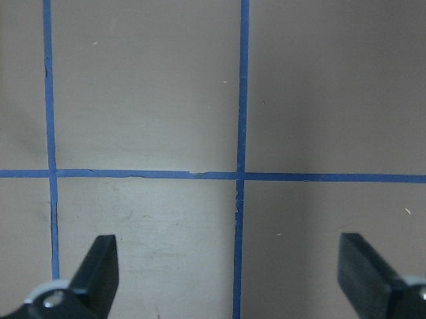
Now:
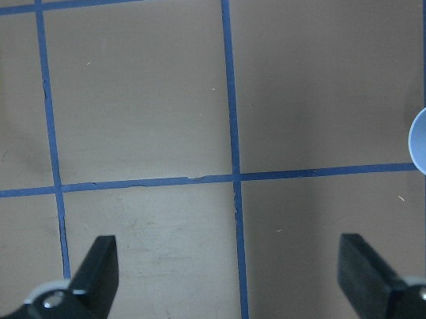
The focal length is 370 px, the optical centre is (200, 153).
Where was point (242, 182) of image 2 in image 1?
[245, 181]
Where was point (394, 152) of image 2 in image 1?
[404, 163]
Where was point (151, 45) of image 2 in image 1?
[162, 30]
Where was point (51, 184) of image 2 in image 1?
[46, 167]
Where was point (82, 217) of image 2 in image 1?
[76, 204]
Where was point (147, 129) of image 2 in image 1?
[151, 118]
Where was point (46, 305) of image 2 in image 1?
on the gripper
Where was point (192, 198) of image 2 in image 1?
[192, 194]
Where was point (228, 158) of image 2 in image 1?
[234, 155]
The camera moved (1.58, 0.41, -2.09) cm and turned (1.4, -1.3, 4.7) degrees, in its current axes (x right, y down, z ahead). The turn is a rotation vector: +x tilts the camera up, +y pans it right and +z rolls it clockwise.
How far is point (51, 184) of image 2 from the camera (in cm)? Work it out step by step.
Match in image 1: (46, 167)
Lens distortion: small
With the camera's turn undone = (46, 167) rotated by (-1.4, 1.3, -4.7) degrees = (58, 188)
Parallax in x = 58 − 51 = 7 px, too small to triangulate
Estimated depth ≈ 49.2 cm
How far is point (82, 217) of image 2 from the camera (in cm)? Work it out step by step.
Match in image 1: (76, 204)
Lens distortion: small
With the camera's turn undone = (76, 204) rotated by (-1.4, 1.3, -4.7) degrees = (90, 222)
Parallax in x = 90 − 82 = 8 px, too small to triangulate
Estimated depth ≈ 49.3 cm
